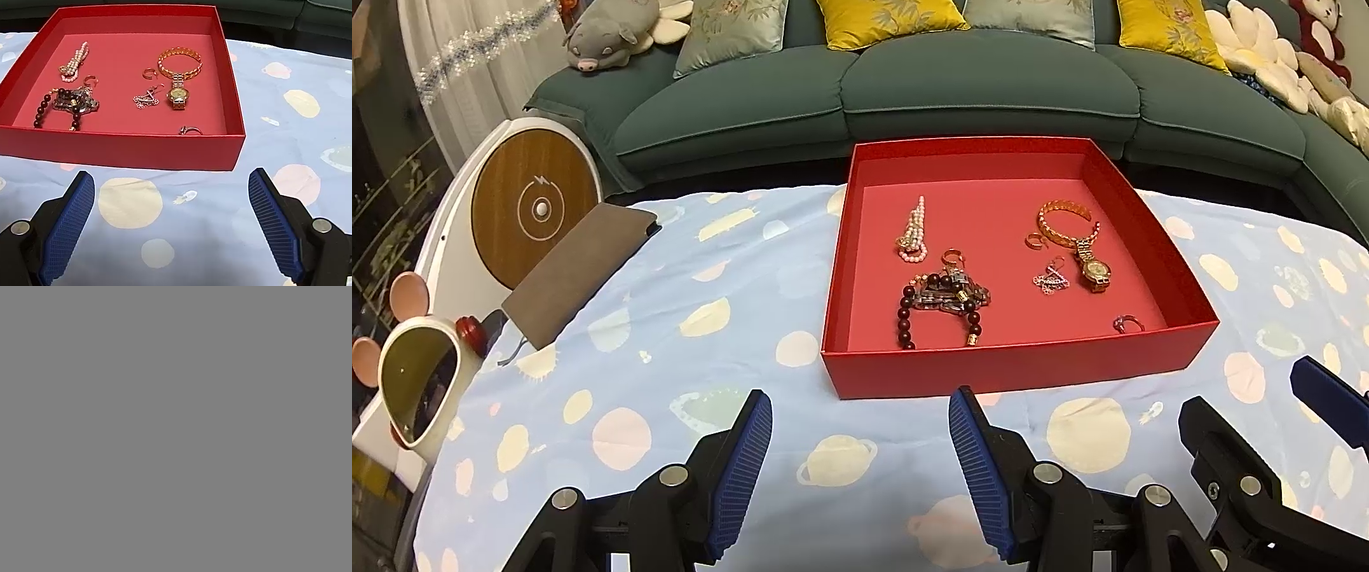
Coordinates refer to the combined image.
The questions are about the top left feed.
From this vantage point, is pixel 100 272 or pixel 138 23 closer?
pixel 100 272

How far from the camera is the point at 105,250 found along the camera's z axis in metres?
0.194

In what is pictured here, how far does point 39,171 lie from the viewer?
0.767 feet

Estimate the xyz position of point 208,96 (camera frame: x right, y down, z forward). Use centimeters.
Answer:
(3.7, -5.1, 30.0)

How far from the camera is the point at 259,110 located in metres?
0.289

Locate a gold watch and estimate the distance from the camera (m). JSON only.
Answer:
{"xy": [178, 93], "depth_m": 0.283}

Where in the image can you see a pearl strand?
(75, 64)

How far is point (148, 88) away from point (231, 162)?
0.138 metres

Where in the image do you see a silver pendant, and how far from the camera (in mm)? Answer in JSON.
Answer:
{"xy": [146, 99], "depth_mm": 293}

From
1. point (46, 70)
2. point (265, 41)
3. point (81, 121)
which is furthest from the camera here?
point (265, 41)

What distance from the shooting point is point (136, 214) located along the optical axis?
21.5cm

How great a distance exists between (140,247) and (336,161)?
0.673 ft

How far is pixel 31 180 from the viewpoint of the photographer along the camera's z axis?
0.227 m

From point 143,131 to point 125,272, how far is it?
0.138m

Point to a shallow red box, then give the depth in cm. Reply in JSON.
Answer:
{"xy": [117, 154], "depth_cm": 22.4}

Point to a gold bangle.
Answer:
(180,64)

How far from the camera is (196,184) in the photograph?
0.233m

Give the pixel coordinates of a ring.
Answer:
(187, 129)

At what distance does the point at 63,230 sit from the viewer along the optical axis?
0.082 metres

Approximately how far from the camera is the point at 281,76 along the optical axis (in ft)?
1.073

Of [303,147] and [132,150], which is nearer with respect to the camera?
[132,150]

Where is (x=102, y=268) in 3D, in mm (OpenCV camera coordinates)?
(-54, 97, 185)

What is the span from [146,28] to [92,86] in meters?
0.137
